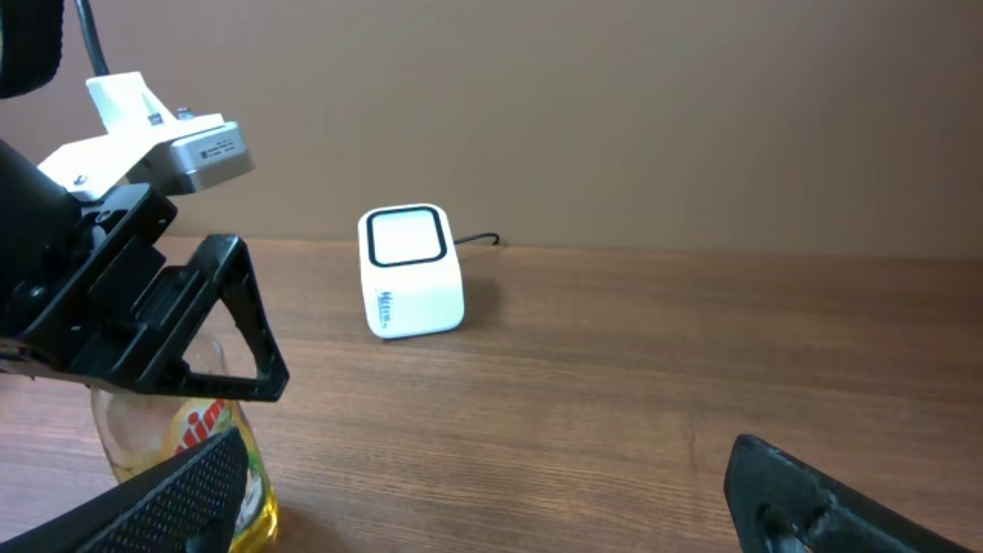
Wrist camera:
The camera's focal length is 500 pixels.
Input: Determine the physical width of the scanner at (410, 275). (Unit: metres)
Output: ~0.088 metres
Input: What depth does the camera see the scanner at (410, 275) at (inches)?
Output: ~17.5 inches
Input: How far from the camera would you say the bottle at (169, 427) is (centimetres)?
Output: ~21.4 centimetres
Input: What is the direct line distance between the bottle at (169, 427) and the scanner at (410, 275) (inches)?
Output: ~9.8 inches
